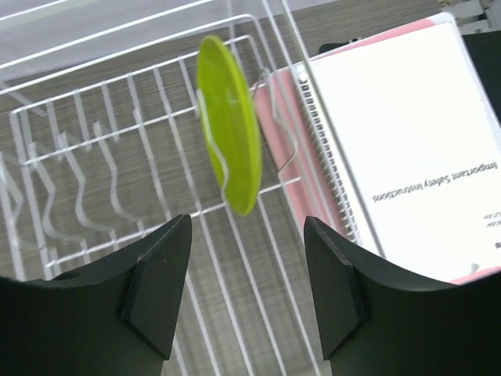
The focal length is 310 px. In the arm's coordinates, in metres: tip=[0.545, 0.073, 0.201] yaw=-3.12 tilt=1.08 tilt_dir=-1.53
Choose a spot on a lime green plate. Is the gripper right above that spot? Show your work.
Lime green plate: at (233, 131)
Going straight down, the gripper lands at: (254, 239)
Offset right in the picture ~ -0.012 m
Offset up in the picture ~ 0.072 m
Picture right, in the arm's axes = (cos(yaw), sin(yaw)) = (cos(-3.12), sin(-3.12)) = (-1.000, -0.022)
Picture up, in the arm's axes = (-sin(yaw), cos(yaw)) = (0.022, -1.000)
Move = offset right * picture right + offset up * picture up = -0.012 * (-1.000, -0.022) + 0.072 * (0.022, -1.000) = (0.014, -0.072) m
Target = tip + move = (0.545, 0.073) + (0.014, -0.072) = (0.559, 0.001) m
Distance to move = sqrt(0.014**2 + (-0.072)**2) = 0.073 m
Lined up (within 0.02 m)? 0.073 >= 0.02, so no
